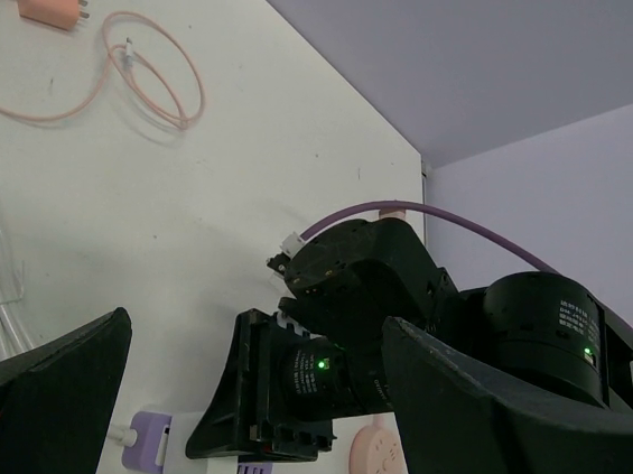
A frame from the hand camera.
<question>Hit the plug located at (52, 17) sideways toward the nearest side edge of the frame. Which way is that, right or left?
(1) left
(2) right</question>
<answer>(1) left</answer>
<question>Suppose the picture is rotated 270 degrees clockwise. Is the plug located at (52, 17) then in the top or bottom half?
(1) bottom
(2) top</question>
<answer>(1) bottom</answer>
